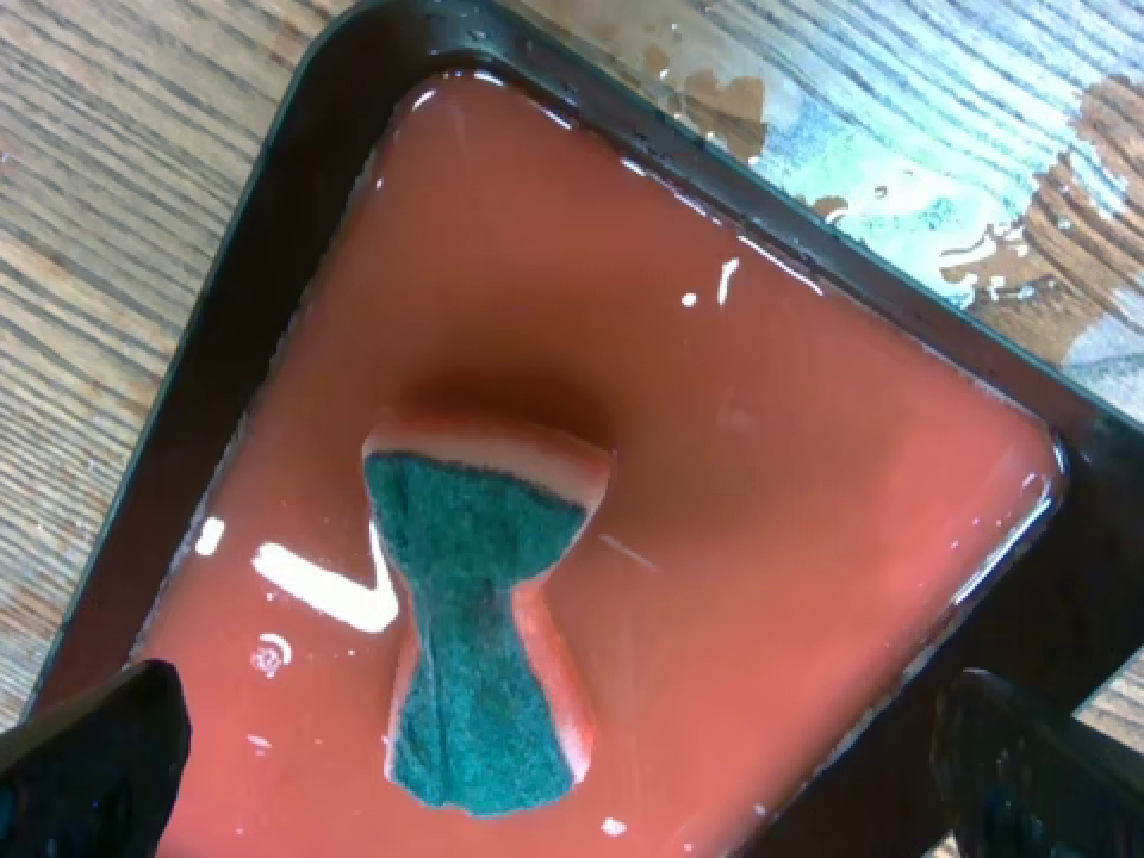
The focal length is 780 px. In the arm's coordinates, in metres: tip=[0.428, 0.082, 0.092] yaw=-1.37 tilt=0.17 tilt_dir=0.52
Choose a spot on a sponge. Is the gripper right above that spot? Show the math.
Sponge: at (489, 487)
Going straight down, the gripper lands at: (576, 496)
Offset right in the image ~ -0.018 m
Offset up in the image ~ 0.002 m
Image right, in the arm's axes = (cos(yaw), sin(yaw)) = (cos(-1.37), sin(-1.37)) = (0.199, -0.980)
Image up, in the arm's axes = (-sin(yaw), cos(yaw)) = (0.980, 0.199)
Move = offset right * image right + offset up * image up = -0.018 * (0.199, -0.980) + 0.002 * (0.980, 0.199) = (-0.002, 0.018) m
Target = tip + move = (0.428, 0.082) + (-0.002, 0.018) = (0.426, 0.100) m
Length of the move = sqrt((-0.002)**2 + 0.018**2) = 0.018 m
Lined up (within 0.02 m)? 0.018 < 0.02, so yes
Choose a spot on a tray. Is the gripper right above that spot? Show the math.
Tray: at (1071, 608)
Going straight down, the gripper lands at: (576, 496)
Offset right in the image ~ 0.115 m
Offset up in the image ~ -0.031 m
Image right, in the arm's axes = (cos(yaw), sin(yaw)) = (cos(-1.37), sin(-1.37)) = (0.199, -0.980)
Image up, in the arm's axes = (-sin(yaw), cos(yaw)) = (0.980, 0.199)
Move = offset right * image right + offset up * image up = 0.115 * (0.199, -0.980) + (-0.031) * (0.980, 0.199) = (-0.007, -0.119) m
Target = tip + move = (0.428, 0.082) + (-0.007, -0.119) = (0.421, -0.037) m
Length of the move = sqrt((-0.007)**2 + (-0.119)**2) = 0.119 m
Lined up (within 0.02 m)? 0.119 >= 0.02, so no
